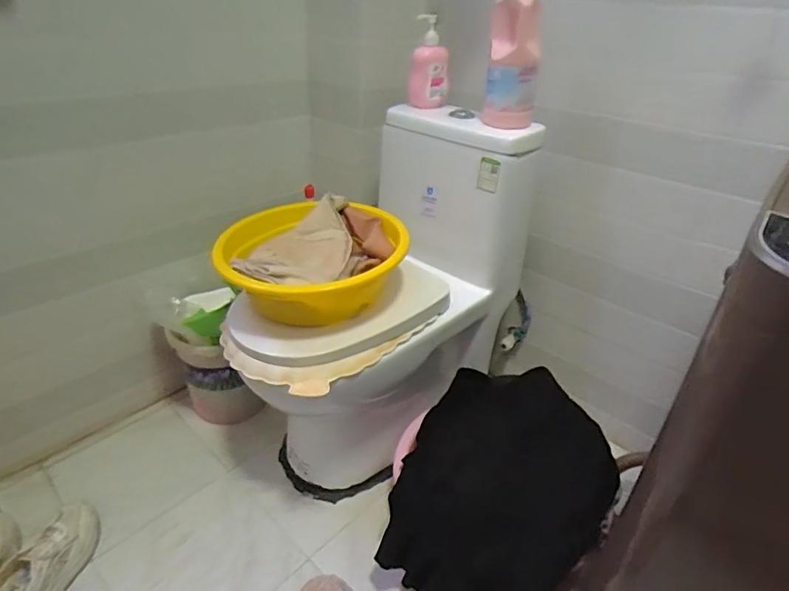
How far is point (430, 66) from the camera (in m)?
1.06
